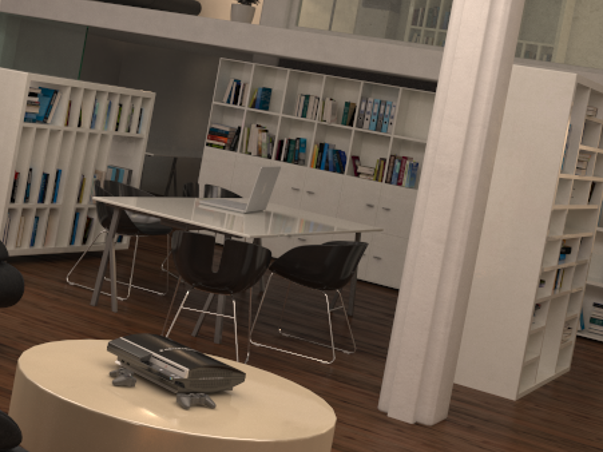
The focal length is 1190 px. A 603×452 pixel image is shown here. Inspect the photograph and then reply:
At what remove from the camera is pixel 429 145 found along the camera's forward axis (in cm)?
858

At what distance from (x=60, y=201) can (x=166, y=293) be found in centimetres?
154

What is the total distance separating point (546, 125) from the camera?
9.91 meters

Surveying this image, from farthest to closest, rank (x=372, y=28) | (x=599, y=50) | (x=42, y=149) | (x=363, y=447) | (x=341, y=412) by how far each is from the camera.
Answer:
(x=372, y=28) > (x=599, y=50) > (x=42, y=149) > (x=341, y=412) > (x=363, y=447)

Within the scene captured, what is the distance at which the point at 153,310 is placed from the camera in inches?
422

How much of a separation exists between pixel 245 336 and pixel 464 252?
2.62 meters

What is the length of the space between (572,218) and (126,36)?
8.89 m

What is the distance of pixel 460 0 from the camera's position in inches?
333

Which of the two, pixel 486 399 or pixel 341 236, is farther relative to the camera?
pixel 341 236

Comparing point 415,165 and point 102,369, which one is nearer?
point 102,369

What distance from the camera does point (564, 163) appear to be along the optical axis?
34.3 feet

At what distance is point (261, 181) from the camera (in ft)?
37.6

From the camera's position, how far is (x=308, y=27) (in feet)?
52.7

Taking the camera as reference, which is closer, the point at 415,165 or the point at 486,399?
the point at 486,399

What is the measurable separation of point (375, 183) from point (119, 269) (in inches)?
153

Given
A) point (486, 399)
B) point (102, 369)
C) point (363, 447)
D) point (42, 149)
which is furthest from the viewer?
point (42, 149)

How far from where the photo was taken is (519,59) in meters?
14.9

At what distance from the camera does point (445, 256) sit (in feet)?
28.0

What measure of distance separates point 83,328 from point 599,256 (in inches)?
279

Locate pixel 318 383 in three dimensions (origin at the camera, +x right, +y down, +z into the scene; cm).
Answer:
(12, 119, 926)

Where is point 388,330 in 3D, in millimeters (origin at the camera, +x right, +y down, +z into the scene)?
(849, 1032, 12115)

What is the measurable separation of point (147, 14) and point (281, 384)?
1026 cm

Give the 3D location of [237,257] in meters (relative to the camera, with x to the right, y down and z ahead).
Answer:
(-0.48, 0.23, 8.83)
